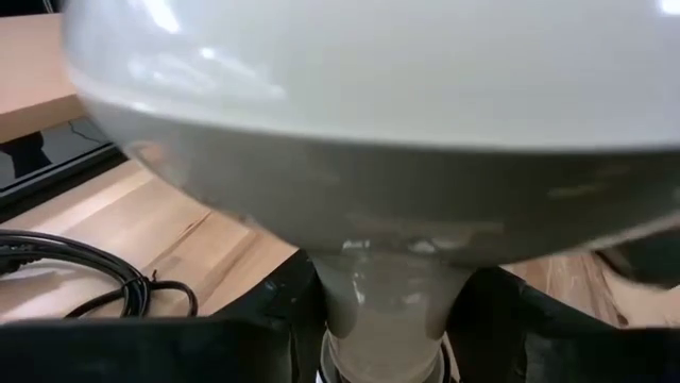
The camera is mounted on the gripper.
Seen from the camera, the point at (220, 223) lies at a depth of 10.2 in.
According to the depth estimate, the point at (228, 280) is 8.5 in from the camera.
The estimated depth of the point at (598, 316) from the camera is 7.1 in.
